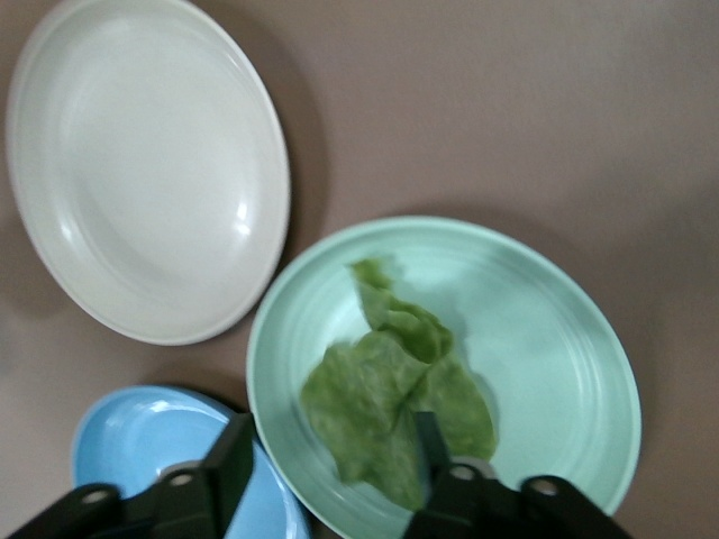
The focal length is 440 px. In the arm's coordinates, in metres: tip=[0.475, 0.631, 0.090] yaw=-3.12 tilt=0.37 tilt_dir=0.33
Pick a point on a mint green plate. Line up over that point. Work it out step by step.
Mint green plate: pixel (563, 359)
Going straight down, the gripper lands at: (382, 362)
Offset right in the image ≈ 0.086 m
Offset up in the image ≈ 0.005 m
Image right, in the arm's axes = (cos(yaw), sin(yaw)) = (cos(-3.12), sin(-3.12)) = (-1.000, -0.022)
Image up, in the arm's axes = (-sin(yaw), cos(yaw)) = (0.022, -1.000)
Move = offset right × image right + offset up × image up = 0.086 × (-1.000, -0.022) + 0.005 × (0.022, -1.000) = (-0.086, -0.007) m
Target = tip + move = (0.475, 0.631) + (-0.086, -0.007) = (0.389, 0.624) m
Length of the move = √((-0.086)² + (-0.007)²) = 0.086 m
Already lined up (within 0.02 m)? 0.086 ≥ 0.02, so no
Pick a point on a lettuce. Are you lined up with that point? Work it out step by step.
Lettuce: pixel (393, 393)
Going straight down, the gripper lands at: (382, 362)
Offset right in the image ≈ 0.007 m
Offset up in the image ≈ -0.015 m
Image right, in the arm's axes = (cos(yaw), sin(yaw)) = (cos(-3.12), sin(-3.12)) = (-1.000, -0.022)
Image up, in the arm's axes = (-sin(yaw), cos(yaw)) = (0.022, -1.000)
Move = offset right × image right + offset up × image up = 0.007 × (-1.000, -0.022) + (-0.015) × (0.022, -1.000) = (-0.007, 0.015) m
Target = tip + move = (0.475, 0.631) + (-0.007, 0.015) = (0.468, 0.646) m
Length of the move = √((-0.007)² + 0.015²) = 0.017 m
Lined up (within 0.02 m)? 0.017 < 0.02, so yes
